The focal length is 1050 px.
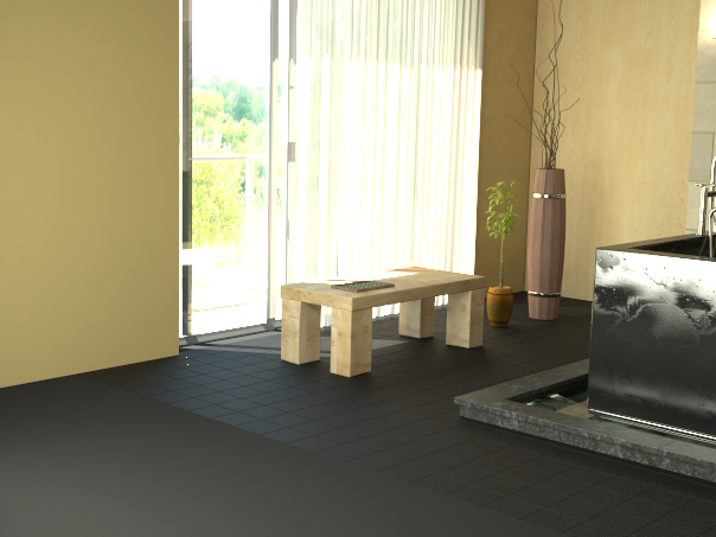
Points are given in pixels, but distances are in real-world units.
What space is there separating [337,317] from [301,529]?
2.03 m

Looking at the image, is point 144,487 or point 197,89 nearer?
point 144,487

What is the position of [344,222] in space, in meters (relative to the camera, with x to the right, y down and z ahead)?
(-0.08, -0.28, 6.39)

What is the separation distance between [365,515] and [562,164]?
4.77m

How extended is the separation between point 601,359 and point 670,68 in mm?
3242

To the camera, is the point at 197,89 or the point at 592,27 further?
the point at 592,27

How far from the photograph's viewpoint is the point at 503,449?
4.14 metres

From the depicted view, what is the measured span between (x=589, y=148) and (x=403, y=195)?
5.21ft

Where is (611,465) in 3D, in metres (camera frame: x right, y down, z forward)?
(0.95, 0.74, 3.99)

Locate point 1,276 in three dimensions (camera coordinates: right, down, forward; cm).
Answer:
(-164, 4, 478)

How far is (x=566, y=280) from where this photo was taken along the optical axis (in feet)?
25.5

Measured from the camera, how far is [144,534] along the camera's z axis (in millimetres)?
3217

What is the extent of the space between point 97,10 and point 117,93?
1.33 feet

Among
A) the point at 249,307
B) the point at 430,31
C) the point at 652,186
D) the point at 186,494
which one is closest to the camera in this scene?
the point at 186,494

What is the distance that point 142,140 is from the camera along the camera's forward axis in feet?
17.3

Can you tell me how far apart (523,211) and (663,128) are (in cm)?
123

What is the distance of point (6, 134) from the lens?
15.5ft

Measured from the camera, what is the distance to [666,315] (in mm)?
4313

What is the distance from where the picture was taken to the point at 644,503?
3.61 m

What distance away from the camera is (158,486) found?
11.9 ft

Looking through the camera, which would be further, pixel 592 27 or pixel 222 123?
pixel 592 27

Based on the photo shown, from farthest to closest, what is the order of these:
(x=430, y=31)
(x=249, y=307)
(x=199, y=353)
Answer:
(x=430, y=31), (x=249, y=307), (x=199, y=353)

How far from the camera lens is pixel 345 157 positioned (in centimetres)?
633
